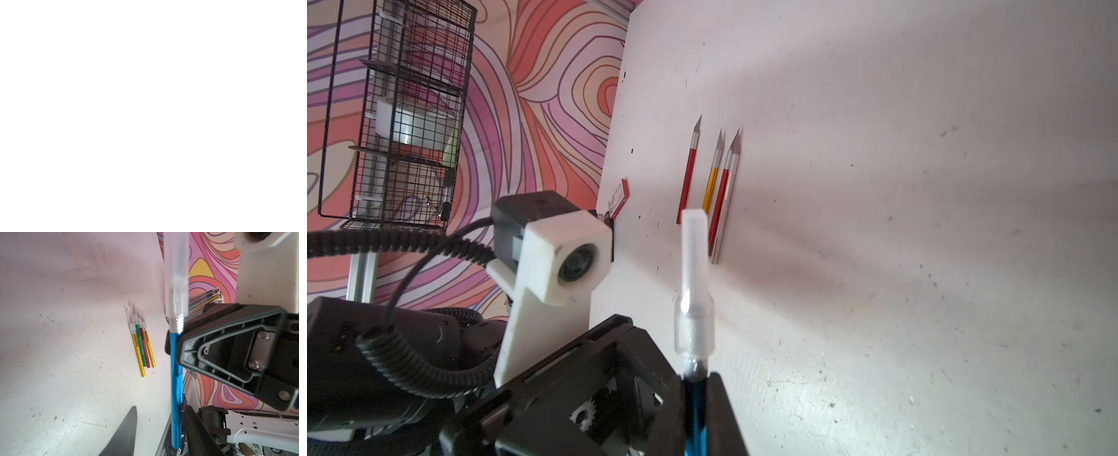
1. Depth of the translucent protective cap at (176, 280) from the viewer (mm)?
55
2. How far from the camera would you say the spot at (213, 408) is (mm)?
346
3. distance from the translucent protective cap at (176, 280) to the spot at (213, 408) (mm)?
393
